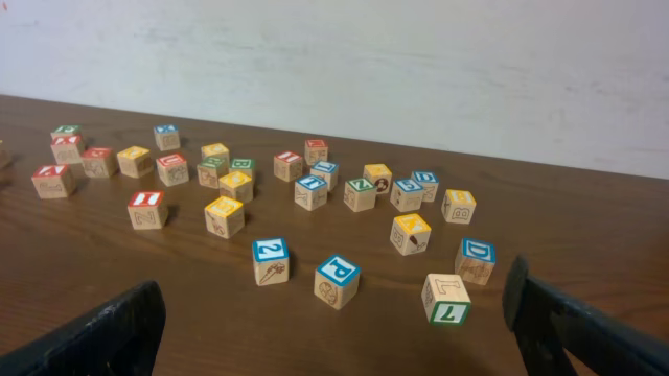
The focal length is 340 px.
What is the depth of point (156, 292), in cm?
8.9
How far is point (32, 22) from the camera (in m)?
0.607
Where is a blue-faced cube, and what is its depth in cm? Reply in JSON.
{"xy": [408, 191], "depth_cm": 42.1}
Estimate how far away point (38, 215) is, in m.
0.375
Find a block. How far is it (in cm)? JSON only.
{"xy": [338, 273], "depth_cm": 29.2}
